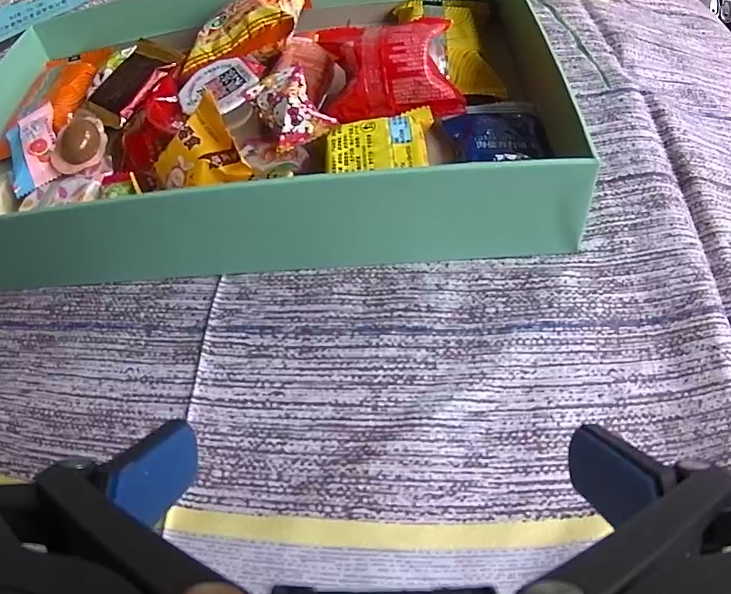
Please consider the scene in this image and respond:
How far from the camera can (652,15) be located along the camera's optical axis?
16.29 inches

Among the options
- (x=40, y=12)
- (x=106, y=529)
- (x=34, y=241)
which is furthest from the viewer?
(x=40, y=12)

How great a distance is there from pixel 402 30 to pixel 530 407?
0.22 metres

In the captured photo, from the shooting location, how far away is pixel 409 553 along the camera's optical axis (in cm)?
19.1

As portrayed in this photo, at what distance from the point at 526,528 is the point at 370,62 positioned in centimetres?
24.4

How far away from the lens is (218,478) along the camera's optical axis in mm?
216

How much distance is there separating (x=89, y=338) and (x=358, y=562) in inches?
6.61

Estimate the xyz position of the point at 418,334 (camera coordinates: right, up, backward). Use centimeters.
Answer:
(2.2, -1.6, -24.5)

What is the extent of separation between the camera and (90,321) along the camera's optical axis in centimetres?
26.7

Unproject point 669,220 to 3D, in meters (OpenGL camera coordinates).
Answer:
(0.149, 0.038, -0.255)

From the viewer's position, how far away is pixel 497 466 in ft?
0.68

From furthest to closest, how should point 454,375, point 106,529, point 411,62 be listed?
point 411,62
point 454,375
point 106,529

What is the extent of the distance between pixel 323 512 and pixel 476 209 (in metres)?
0.14

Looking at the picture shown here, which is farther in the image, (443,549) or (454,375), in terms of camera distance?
(454,375)

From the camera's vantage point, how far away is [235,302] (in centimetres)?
26.6

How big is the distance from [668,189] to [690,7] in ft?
1.01

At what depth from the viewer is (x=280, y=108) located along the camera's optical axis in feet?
0.96

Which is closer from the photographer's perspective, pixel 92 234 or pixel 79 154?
pixel 92 234

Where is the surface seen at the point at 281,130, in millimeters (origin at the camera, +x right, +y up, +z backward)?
(-45, 88, -294)

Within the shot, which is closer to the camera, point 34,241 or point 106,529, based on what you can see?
point 106,529

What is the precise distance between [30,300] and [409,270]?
0.674ft

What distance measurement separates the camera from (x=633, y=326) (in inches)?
9.13

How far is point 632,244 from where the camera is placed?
0.26 meters
